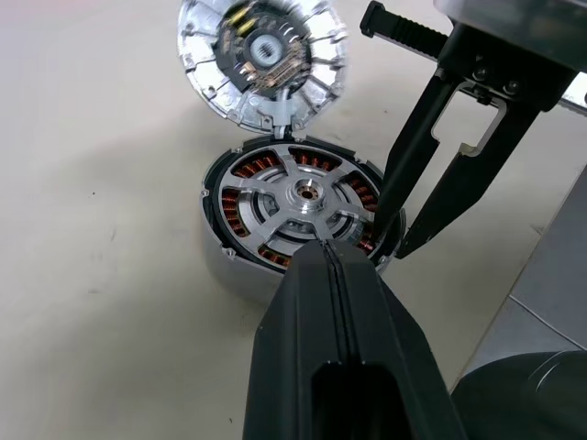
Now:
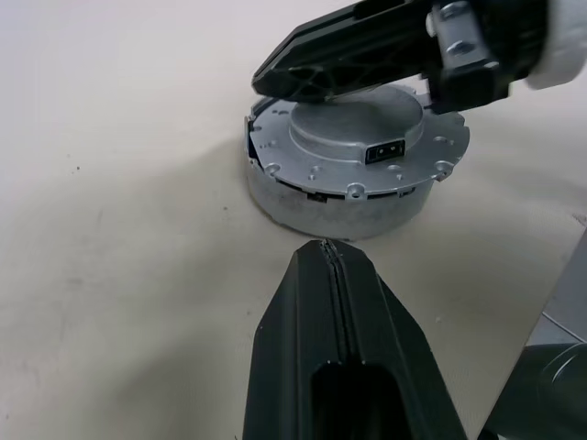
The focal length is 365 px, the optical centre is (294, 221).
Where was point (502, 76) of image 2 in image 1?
moved
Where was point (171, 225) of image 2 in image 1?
[169, 260]
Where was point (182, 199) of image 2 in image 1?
[180, 235]
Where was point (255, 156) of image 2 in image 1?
moved
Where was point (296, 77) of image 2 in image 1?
moved
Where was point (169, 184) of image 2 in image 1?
[168, 221]
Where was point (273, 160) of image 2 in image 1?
moved
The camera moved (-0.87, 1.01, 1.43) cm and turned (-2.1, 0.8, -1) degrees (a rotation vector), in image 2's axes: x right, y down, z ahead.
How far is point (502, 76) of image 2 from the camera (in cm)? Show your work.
Match in image 1: it moved, so can't triangulate
Depth by eye ≈ 11.3 cm
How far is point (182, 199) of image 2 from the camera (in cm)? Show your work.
Match in image 1: (180, 235)
Lens distortion: small
Without the rotation = (180, 235) rotated by (2.1, -0.8, 1) degrees = (174, 220)
Shift in y = 220 - 199 = 21 px
Pixels from centre = 220 - 221 = -1 px
Depth = (focal length · move down - pixels from centre · move ahead) / shift = (365 · 1.01 - (-1) · 1.43) / 21 = (368.65 - (-1.43)) / 21 = 370.08 / 21 = 17.6 cm
